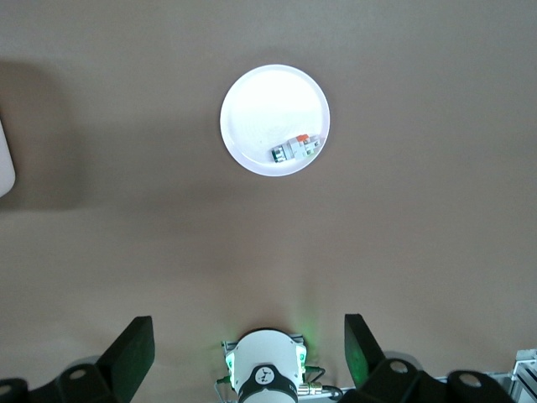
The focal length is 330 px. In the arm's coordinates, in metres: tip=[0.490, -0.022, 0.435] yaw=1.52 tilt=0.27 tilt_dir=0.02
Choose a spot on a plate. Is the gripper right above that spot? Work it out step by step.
Plate: pixel (274, 104)
Going straight down, the gripper lands at: (256, 142)
Error right in the image ~ 0.033 m
Error up in the image ~ 0.065 m
Image right, in the arm's axes = (cos(yaw), sin(yaw)) = (cos(1.52), sin(1.52)) = (0.051, 0.999)
Image up, in the arm's axes = (-sin(yaw), cos(yaw)) = (-0.999, 0.051)
Move = error right * image right + error up * image up = 0.033 * (0.051, 0.999) + 0.065 * (-0.999, 0.051) = (-0.063, 0.036) m
Target = tip + move = (0.490, -0.022) + (-0.063, 0.036) = (0.427, 0.014) m
Distance to move = sqrt((-0.063)**2 + 0.036**2) = 0.073 m
Lined up (within 0.02 m)? 0.073 >= 0.02, so no
